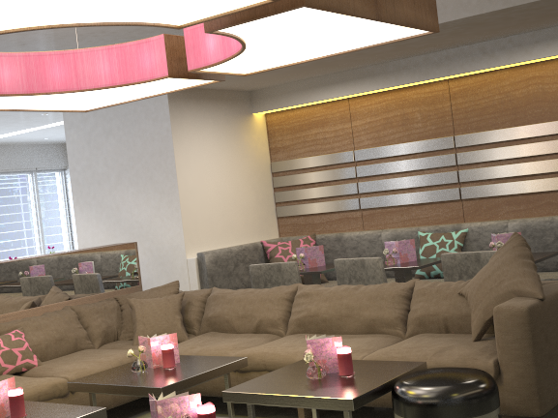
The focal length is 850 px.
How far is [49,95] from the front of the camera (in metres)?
4.55

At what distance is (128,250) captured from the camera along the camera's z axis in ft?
20.4

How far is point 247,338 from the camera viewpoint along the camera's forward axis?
5.17 metres

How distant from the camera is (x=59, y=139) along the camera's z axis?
13366mm

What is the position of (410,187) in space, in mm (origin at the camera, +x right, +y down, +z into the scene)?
(1063, -177, 6979)

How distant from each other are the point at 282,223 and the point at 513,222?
219 centimetres

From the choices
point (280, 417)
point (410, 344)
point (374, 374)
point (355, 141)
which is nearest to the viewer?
point (374, 374)

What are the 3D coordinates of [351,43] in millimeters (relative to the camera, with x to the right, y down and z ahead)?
(342, -786, 4058)

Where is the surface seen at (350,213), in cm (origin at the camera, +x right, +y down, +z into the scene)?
(61, 4, 734)

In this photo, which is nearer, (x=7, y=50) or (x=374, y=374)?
(x=374, y=374)

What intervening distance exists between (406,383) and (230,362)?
1.20 m

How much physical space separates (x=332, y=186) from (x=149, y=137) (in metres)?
1.64

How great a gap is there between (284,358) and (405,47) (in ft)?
8.83

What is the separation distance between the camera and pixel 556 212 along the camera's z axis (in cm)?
635

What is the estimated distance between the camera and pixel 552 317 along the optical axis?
3989 mm

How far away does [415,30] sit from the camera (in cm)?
393

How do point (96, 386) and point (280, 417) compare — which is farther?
point (280, 417)

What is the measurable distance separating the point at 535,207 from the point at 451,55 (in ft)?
4.26

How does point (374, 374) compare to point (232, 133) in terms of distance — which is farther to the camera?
point (232, 133)

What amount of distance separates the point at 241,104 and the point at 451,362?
4.00 meters

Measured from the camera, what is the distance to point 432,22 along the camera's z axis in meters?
3.95

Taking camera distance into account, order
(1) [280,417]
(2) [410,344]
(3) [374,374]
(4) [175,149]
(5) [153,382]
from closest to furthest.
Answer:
(3) [374,374]
(5) [153,382]
(2) [410,344]
(1) [280,417]
(4) [175,149]

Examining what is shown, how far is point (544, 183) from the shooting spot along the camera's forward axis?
6362 mm
